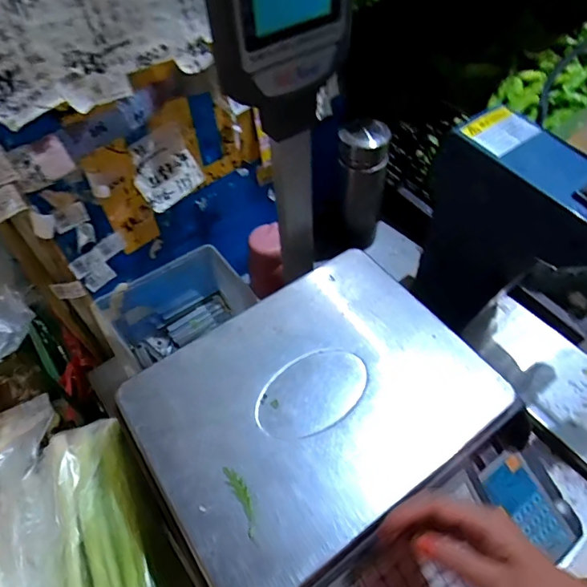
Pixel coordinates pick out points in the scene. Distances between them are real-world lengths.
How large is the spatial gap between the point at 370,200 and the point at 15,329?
547 millimetres

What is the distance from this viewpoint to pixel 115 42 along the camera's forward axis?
44.4cm

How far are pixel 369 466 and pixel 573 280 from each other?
47.0 centimetres

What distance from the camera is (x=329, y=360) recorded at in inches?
19.23

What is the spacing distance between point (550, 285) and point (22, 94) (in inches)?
28.70

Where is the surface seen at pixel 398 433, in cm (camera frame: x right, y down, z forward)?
(10.5, 13.9, 44.7)

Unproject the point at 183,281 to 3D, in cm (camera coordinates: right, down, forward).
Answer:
(-17.3, -1.9, 70.5)

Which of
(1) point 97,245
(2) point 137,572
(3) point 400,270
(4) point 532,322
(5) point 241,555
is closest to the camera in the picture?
(5) point 241,555

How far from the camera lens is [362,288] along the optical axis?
54.8cm

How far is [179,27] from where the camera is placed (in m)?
0.47

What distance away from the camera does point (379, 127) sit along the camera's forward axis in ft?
2.19

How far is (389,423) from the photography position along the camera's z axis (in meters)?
0.45

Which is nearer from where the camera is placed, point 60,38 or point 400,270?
point 60,38

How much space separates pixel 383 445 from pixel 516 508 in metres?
0.19

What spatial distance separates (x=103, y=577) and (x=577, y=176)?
63.4cm

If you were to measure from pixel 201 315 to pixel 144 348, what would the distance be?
0.10 m

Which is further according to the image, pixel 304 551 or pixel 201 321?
pixel 201 321

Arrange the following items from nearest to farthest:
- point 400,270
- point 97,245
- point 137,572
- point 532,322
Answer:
point 137,572, point 97,245, point 532,322, point 400,270

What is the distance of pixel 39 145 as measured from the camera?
17.77 inches

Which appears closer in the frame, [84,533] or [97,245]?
[84,533]

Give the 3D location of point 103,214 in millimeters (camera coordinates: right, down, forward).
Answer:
(-236, -98, 560)

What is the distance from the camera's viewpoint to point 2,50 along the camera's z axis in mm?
380

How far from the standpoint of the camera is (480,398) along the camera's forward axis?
0.47 meters
